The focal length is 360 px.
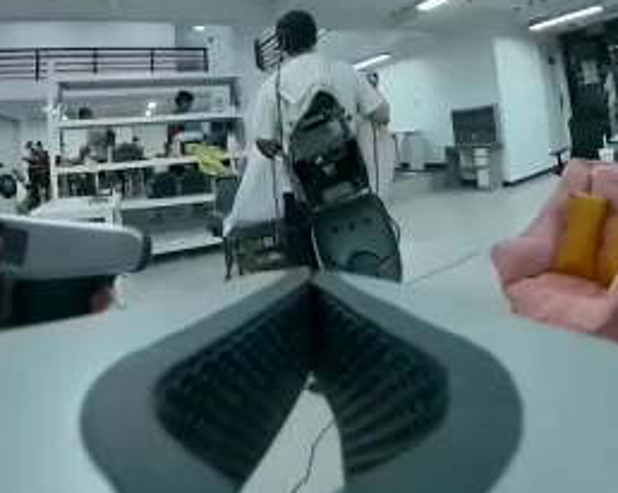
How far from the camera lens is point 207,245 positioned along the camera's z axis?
376.3 centimetres

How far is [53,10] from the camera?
2.756 m

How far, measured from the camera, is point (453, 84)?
4.729m

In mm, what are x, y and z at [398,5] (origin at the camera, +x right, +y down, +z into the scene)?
(1238, -3124, 3994)

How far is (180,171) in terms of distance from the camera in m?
3.528

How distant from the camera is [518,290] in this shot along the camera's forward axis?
1.329m

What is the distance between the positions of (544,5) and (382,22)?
2636 mm

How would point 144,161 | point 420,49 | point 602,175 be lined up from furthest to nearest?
point 420,49 > point 144,161 > point 602,175

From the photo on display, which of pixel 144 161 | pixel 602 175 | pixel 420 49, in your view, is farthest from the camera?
pixel 420 49

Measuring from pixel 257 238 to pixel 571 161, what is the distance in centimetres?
169.8

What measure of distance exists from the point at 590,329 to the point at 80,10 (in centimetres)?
458.6

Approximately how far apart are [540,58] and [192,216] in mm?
5478

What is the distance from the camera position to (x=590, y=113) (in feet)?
10.298

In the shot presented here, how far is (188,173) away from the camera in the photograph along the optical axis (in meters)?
3.535

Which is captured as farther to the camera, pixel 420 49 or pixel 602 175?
pixel 420 49

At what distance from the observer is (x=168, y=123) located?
3374 millimetres

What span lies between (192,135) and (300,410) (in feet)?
9.503

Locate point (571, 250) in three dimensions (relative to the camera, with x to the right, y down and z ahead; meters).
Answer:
(1.044, 0.087, 1.329)

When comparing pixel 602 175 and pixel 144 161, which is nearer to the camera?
pixel 602 175

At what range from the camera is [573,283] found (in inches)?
50.04

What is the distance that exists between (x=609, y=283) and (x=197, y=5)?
4.335m

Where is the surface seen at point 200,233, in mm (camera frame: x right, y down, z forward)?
(-1168, -107, 3950)
